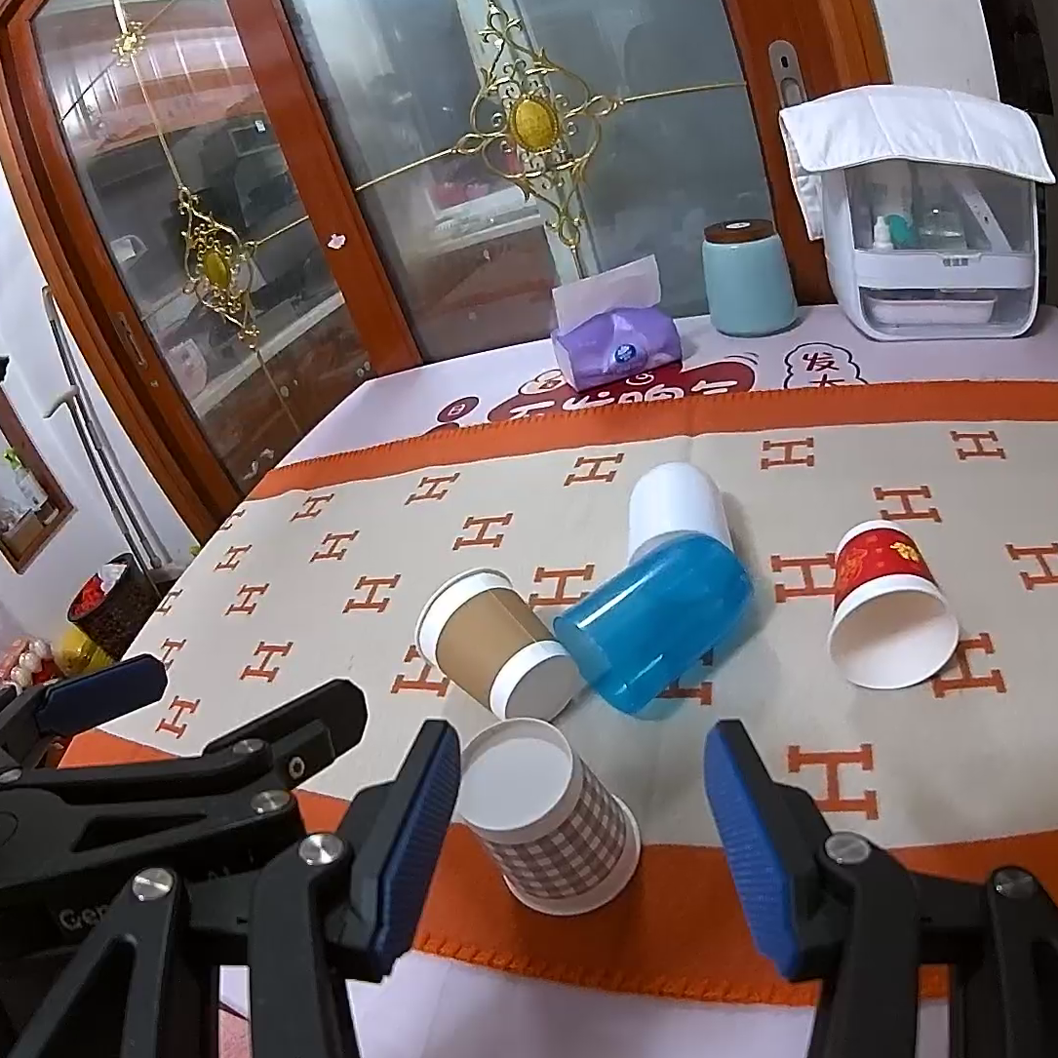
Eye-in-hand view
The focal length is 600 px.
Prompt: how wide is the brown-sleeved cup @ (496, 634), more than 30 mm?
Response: yes

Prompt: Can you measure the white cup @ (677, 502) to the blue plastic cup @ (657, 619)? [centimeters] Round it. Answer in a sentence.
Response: distance from the white cup @ (677, 502) to the blue plastic cup @ (657, 619) is roughly 10 cm

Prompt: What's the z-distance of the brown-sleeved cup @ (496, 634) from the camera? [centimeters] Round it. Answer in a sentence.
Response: The brown-sleeved cup @ (496, 634) lies at roughly 33 cm from the camera.

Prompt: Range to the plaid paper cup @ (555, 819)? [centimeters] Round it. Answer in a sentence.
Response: Seen from the camera, the plaid paper cup @ (555, 819) lies at a depth of 22 cm.

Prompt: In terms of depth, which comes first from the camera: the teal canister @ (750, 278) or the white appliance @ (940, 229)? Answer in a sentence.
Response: Looking at the teal canister @ (750, 278) and the white appliance @ (940, 229), the camera sits closer to the white appliance.

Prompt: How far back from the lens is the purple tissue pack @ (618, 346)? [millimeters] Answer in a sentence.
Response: The camera sees the purple tissue pack @ (618, 346) at a depth of 648 mm.

